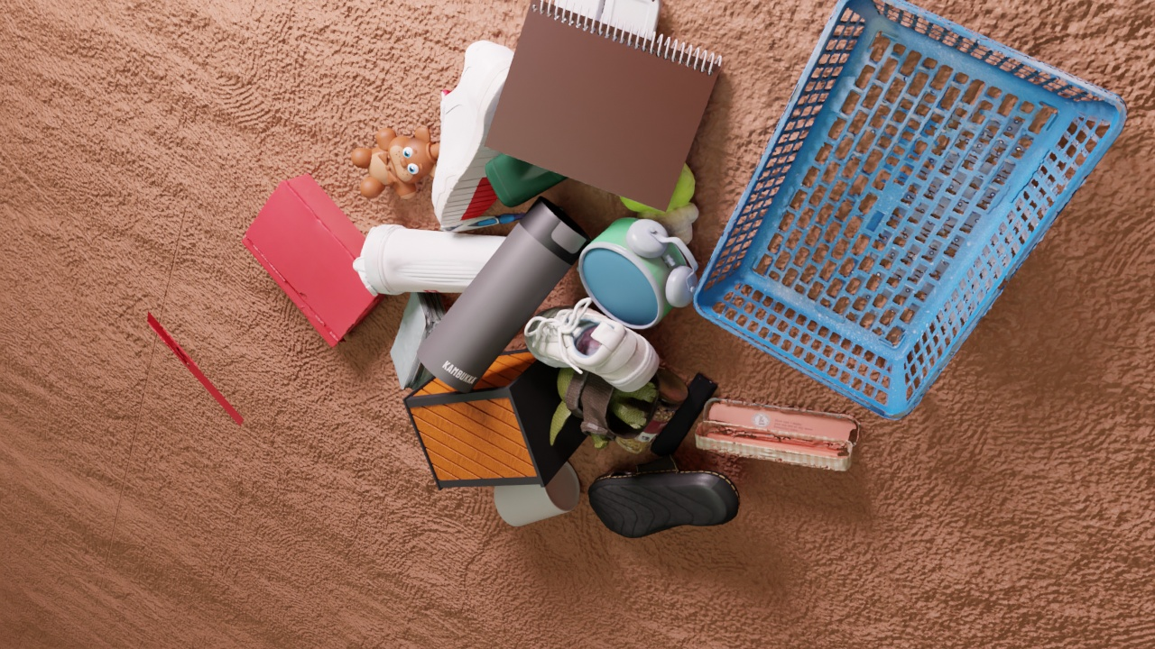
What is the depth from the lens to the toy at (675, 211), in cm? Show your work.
Edge pixels: (625, 207), (693, 173)
Actual size across the line of sight ~ 8.6 cm
Size in pixels = sqrt((693 - 625)**2 + (207 - 173)**2) = 76 px
Focal length ~ 830 px
Depth = focal length * actual size / size in pixels = 830 * 8.6 / 76 = 93.9 cm
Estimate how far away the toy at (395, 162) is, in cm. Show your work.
Edge pixels: (350, 156), (438, 156)
Actual size across the line of sight ~ 11.3 cm
Size in pixels = 438 - 350 = 88 px
Depth = focal length * actual size / size in pixels = 830 * 11.3 / 88 = 106.6 cm
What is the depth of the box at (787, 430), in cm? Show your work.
Edge pixels: (697, 423), (856, 444)
Actual size across the line of sight ~ 19.0 cm
Size in pixels = sqrt((856 - 697)**2 + (444 - 423)**2) = 160 px
Depth = focal length * actual size / size in pixels = 830 * 19.0 / 160 = 98.6 cm
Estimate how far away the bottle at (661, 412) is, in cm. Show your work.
Edge pixels: (678, 374), (628, 452)
Actual size across the line of sight ~ 11.8 cm
Size in pixels = sqrt((678 - 628)**2 + (452 - 374)**2) = 93 px
Depth = focal length * actual size / size in pixels = 830 * 11.8 / 93 = 105.3 cm
